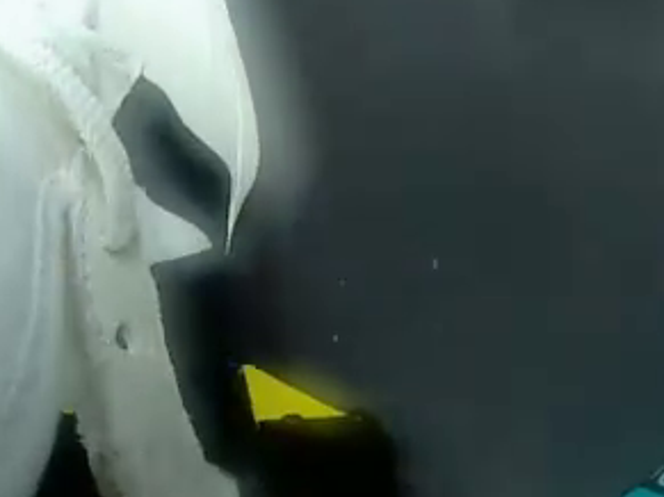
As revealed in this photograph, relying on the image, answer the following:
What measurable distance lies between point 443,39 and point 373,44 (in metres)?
0.032

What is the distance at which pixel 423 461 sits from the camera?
0.198 metres

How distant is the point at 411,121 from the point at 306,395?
11.0cm

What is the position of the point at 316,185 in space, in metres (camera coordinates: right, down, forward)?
(-0.006, -0.022, 0.169)

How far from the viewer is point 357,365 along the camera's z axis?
0.182 meters

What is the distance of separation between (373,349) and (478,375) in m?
0.054

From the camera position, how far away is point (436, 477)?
0.202 meters

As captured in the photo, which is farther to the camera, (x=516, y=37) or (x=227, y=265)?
(x=516, y=37)

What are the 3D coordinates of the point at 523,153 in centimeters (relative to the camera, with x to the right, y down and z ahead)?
(8.5, -3.7, 19.5)

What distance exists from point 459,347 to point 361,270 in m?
0.058

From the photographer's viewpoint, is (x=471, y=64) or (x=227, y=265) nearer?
(x=227, y=265)

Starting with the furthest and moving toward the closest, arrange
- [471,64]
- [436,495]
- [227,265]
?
[436,495] > [471,64] > [227,265]

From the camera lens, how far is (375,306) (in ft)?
0.594

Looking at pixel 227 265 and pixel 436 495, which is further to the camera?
pixel 436 495

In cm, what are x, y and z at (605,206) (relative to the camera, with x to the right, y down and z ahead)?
(14.1, -1.6, 21.5)

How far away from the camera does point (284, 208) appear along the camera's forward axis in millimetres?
166

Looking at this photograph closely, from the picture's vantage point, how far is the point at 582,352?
0.221 metres

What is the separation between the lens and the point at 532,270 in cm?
20.3

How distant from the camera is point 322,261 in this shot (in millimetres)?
173

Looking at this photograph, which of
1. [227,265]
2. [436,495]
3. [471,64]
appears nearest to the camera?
[227,265]

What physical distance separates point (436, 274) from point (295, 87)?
0.089 m

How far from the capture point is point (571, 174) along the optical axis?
205mm

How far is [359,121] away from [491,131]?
0.060 metres
